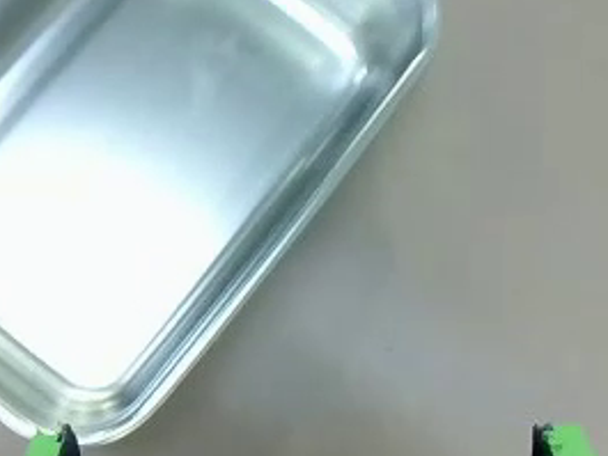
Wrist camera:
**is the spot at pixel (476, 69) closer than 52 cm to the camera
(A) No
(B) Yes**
B

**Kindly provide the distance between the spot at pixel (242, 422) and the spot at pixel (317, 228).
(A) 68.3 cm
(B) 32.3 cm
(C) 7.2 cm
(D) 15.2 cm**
C

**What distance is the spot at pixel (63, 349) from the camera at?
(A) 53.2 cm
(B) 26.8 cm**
B

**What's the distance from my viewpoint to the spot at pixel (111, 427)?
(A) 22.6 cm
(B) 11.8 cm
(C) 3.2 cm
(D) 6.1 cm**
A

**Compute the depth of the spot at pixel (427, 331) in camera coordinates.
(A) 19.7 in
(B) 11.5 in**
B

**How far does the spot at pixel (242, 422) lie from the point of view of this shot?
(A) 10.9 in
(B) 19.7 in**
A

